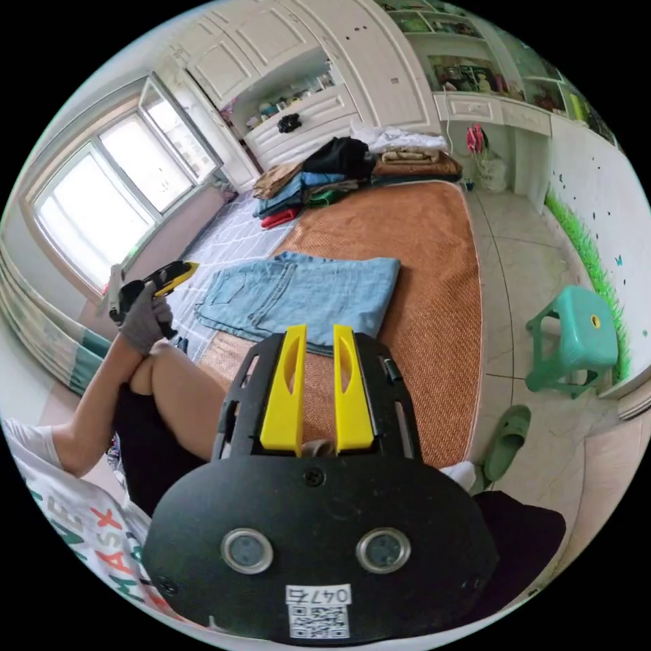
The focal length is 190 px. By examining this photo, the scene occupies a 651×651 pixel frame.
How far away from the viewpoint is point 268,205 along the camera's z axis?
0.818m

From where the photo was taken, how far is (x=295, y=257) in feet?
1.938

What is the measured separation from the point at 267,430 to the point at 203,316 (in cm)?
74.6

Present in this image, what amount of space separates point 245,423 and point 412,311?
1.141ft

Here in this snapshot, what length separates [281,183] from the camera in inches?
31.20

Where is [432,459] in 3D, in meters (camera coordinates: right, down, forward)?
(0.147, 0.183, 0.201)

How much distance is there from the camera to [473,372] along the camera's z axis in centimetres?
24.6

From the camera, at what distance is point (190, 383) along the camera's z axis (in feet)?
0.964

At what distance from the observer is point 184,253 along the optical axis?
5.307 feet

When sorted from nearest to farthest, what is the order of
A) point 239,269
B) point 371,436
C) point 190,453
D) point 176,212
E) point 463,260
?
point 371,436, point 190,453, point 463,260, point 239,269, point 176,212

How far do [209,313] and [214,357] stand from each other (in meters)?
0.221

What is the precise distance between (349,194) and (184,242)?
6.112 ft

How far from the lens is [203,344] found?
0.573 meters

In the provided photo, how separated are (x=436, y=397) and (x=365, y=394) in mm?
243

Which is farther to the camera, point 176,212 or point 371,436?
point 176,212

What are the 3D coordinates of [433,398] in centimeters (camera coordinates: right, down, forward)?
(16.3, 10.9, 25.0)

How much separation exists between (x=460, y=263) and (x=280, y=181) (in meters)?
0.891

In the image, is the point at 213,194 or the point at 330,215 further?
the point at 213,194

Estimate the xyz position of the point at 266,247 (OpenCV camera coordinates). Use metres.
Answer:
(-0.263, -0.346, 0.793)

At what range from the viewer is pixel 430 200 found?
1.731 ft

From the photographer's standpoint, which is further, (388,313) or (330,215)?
(330,215)

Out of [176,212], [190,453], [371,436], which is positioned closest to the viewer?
[371,436]

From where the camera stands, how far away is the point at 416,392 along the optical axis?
0.265 metres
